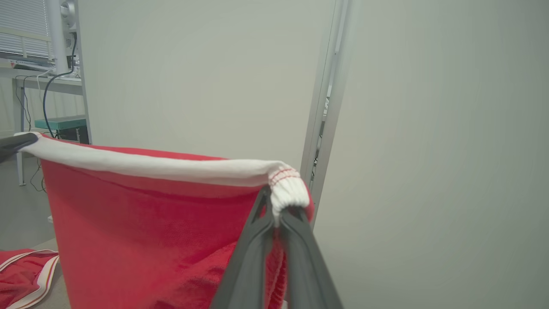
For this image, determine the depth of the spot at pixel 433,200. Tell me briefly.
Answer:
Somewhere near 49.8 centimeters.
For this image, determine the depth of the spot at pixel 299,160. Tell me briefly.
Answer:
Somewhere near 60.4 centimeters.
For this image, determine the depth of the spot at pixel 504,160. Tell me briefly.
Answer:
Somewhere near 42.5 centimeters.
